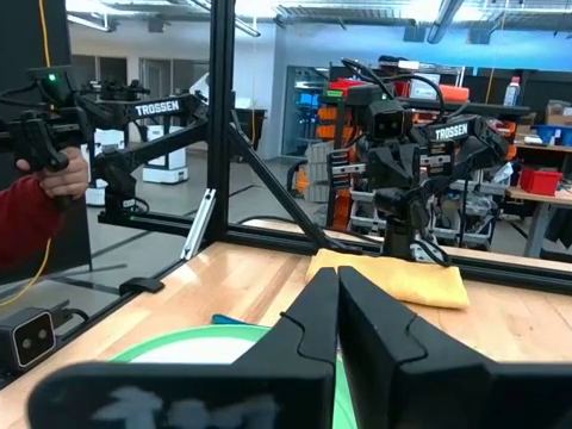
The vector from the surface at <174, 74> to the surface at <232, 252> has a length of 4858 millimeters.
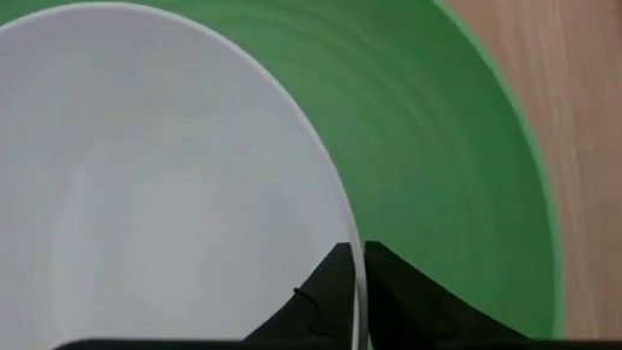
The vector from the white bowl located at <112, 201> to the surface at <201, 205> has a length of 35 millimeters.
